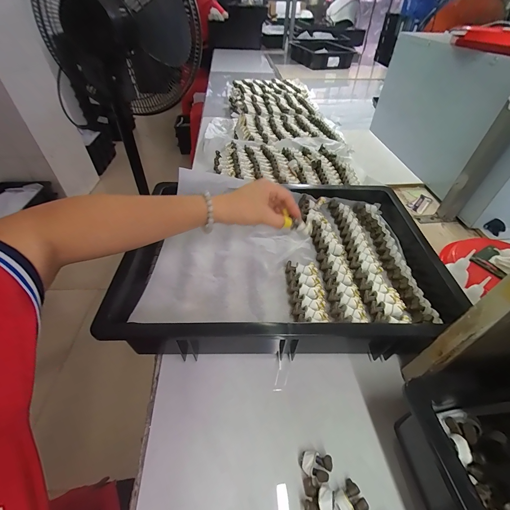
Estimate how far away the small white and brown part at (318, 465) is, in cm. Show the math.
Opposite edges: (316, 450), (316, 484)
Physical size: about 3.5 cm
Size in pixels = 484 - 450 = 34 px
Focal length: about 260 px
Distance from the camera = focal length * physical size / size in pixels = 260 * 3.5 / 34 = 26.8 cm
